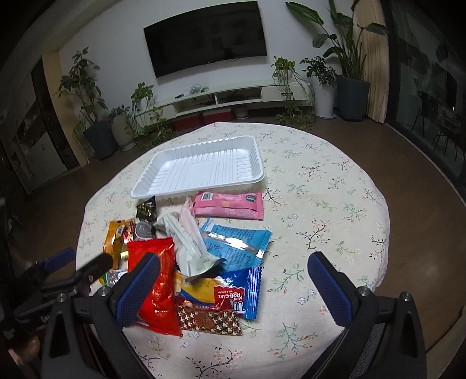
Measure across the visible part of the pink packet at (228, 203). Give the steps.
Physical size ~ 3.9 cm
Endpoints: (228, 194), (228, 217)
Apparent size = 217 - 194 = 23 px
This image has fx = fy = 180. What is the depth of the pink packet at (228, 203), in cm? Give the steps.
Distance = focal length * physical size / apparent size = 180 * 3.9 / 23 = 30.5 cm
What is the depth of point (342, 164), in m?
0.35
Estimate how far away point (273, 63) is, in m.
1.59
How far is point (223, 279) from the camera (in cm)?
17.9
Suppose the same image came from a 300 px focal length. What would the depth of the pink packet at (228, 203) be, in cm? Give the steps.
Distance = focal length * physical size / apparent size = 300 * 3.9 / 23 = 50.9 cm
